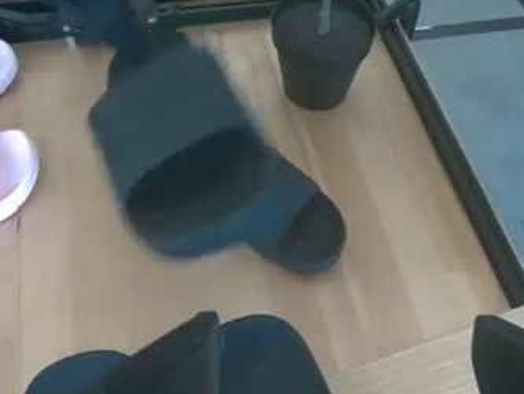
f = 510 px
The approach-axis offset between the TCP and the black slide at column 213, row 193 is 15.9 centimetres.
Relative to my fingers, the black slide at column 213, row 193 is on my left.
